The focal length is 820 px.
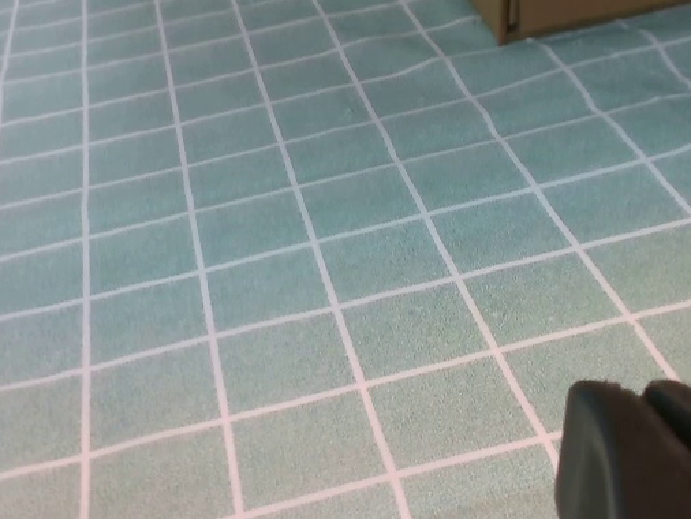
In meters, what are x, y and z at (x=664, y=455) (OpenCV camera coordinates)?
(0.030, 0.019, 0.081)

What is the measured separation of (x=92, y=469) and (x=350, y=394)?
89 millimetres

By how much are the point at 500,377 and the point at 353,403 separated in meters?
0.050

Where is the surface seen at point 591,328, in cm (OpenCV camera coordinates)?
(8.5, 2.4, 29.0)

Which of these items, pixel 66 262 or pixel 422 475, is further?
pixel 66 262

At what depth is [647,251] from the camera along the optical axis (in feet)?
1.032

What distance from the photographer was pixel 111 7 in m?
0.547

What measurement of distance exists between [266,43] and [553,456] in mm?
314

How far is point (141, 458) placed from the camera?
27.0cm

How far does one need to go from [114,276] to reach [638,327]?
20.3 centimetres

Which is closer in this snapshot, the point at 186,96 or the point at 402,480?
the point at 402,480

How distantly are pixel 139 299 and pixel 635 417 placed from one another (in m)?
0.260

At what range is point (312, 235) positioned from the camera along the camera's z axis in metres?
0.346

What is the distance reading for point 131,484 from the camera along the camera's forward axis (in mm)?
262

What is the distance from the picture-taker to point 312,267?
1.087 ft

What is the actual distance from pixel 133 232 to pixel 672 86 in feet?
0.839

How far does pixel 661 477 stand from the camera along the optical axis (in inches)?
2.89

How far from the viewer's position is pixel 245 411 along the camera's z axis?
0.280 m

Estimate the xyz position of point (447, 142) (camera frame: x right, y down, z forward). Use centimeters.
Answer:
(4.7, -5.4, 38.5)

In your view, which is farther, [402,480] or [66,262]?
[66,262]

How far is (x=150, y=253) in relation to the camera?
1.148 ft
